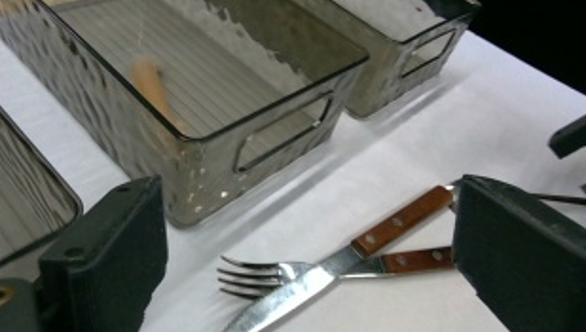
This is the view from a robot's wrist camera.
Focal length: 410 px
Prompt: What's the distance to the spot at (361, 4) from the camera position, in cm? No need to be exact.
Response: About 47 cm.

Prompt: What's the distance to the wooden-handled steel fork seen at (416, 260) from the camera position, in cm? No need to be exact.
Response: About 26 cm.

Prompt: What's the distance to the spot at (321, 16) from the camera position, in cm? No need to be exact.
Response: About 32 cm.

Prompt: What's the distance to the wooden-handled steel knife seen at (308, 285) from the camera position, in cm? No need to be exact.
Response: About 23 cm.

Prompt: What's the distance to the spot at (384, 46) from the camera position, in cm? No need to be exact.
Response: About 30 cm.

